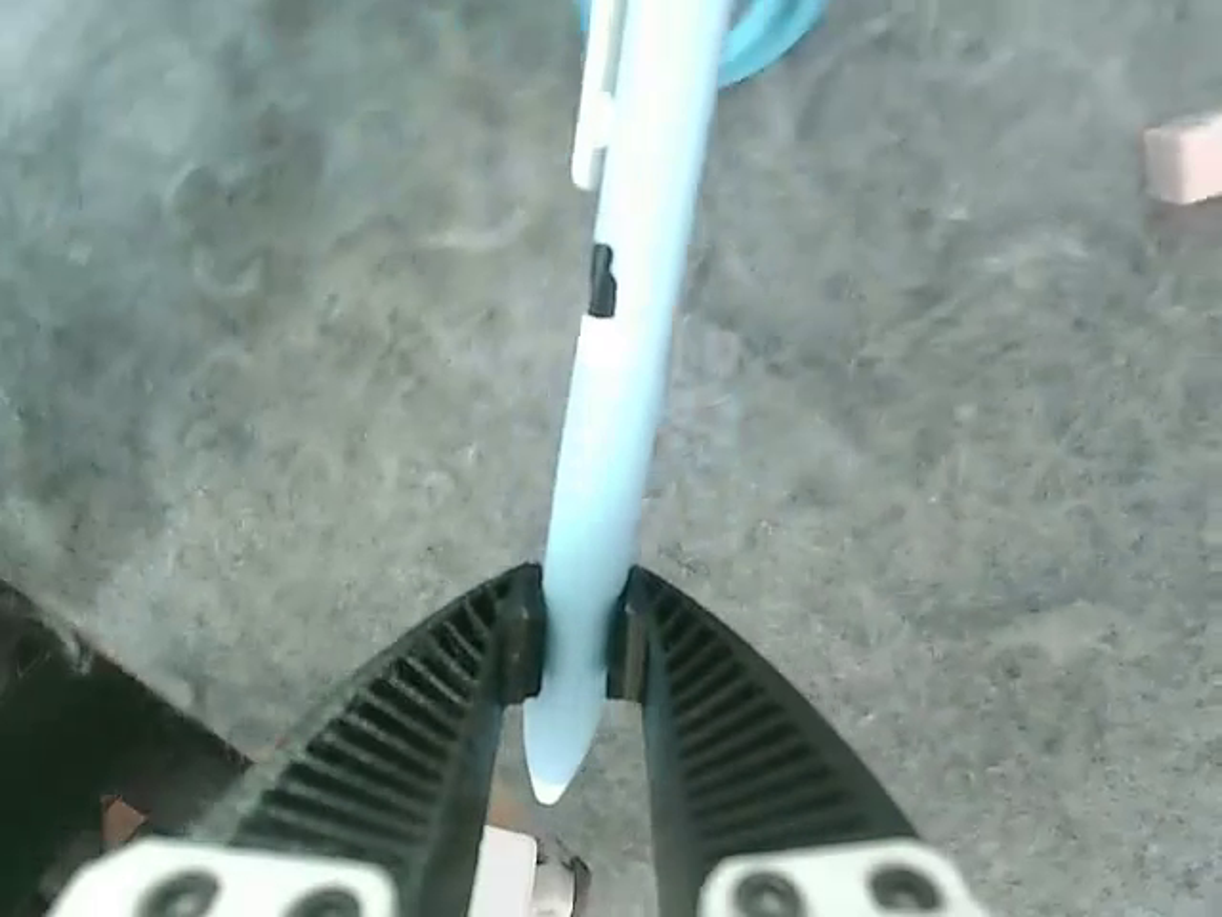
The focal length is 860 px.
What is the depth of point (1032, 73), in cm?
19.3
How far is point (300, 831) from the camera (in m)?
0.082
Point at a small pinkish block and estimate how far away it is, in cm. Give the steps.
Pixel: (1188, 153)
Opposite edges: (1182, 119), (1182, 205)
Size in the image = 205 - 119 = 86 px
Real size ≈ 1.9 cm
Distance = focal length * real size / size in the image = 860 * 1.9 / 86 = 19.0 cm
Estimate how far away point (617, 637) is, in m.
0.129
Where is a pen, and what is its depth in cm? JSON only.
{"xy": [640, 287], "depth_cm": 11.5}
